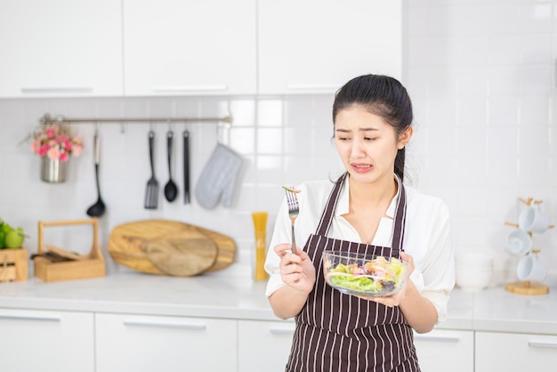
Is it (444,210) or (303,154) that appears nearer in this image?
(444,210)

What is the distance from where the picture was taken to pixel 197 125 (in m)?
3.27

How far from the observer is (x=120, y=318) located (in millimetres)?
2707

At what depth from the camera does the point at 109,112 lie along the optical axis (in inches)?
132

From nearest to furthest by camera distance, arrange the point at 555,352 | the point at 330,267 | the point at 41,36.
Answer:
1. the point at 330,267
2. the point at 555,352
3. the point at 41,36

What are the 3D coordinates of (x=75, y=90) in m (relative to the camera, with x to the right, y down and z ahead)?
(-0.82, -0.39, 2.93)

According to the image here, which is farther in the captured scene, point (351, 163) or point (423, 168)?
point (423, 168)

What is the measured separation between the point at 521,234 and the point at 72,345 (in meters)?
1.81

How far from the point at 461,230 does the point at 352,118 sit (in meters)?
1.50

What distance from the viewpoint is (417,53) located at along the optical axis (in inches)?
120

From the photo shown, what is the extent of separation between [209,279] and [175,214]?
35 cm

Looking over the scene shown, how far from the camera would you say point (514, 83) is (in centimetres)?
298

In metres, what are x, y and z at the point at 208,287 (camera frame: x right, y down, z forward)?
(-0.29, 0.42, 2.99)

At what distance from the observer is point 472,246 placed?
3047 mm

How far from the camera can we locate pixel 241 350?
8.57 ft

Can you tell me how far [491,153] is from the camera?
3014 millimetres

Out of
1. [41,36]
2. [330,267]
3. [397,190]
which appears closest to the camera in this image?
[330,267]

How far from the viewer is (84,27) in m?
2.91

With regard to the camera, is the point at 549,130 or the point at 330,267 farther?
the point at 549,130

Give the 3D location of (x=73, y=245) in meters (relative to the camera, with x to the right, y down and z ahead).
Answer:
(-0.96, 0.28, 3.40)

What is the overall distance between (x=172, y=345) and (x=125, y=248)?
748mm

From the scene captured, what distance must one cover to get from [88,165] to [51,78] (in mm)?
554

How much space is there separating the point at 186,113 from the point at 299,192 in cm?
153
